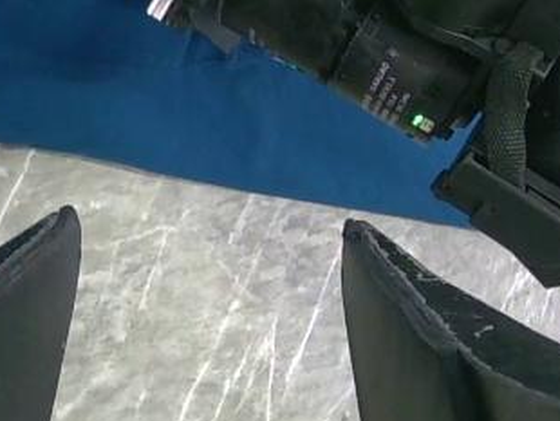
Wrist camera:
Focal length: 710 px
Operator: Under 20 in from the camera, the point at (x=233, y=26)? Answer yes or no.
Robot: yes
Operator: Which object, the point at (x=436, y=353) or the point at (x=457, y=275), has more distance to the camera?
Robot: I think the point at (x=457, y=275).
Operator: How far back from the lens is the point at (x=347, y=214) (inches)?
Robot: I'd estimate 22.2 in.
Operator: the depth at the point at (x=172, y=315) (inches)?
Robot: 17.3 in from the camera.
Operator: How far away does the point at (x=360, y=300) sit from the point where this was shot (inches)?
Robot: 5.2 in.
Operator: how far between the point at (x=436, y=353) and the point at (x=457, y=275)
I need it in inches.
Robot: Around 24.9 in, point to point.
Operator: Let me know the depth of the point at (x=8, y=107). I need it in inches.
Robot: It's roughly 13.3 in from the lens.
